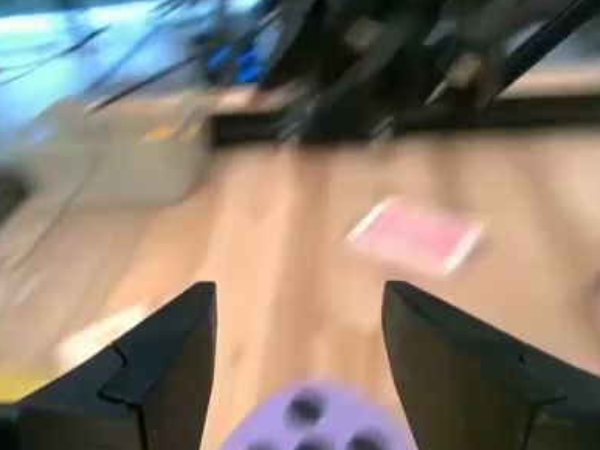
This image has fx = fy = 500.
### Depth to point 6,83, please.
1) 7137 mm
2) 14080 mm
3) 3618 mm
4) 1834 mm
3

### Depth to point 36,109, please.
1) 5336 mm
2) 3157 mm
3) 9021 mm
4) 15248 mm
2

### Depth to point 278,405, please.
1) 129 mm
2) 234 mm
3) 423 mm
2

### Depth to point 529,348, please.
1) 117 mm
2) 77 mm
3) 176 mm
2

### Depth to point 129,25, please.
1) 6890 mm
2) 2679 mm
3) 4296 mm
3

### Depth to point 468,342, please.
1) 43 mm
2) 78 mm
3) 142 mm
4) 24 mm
2

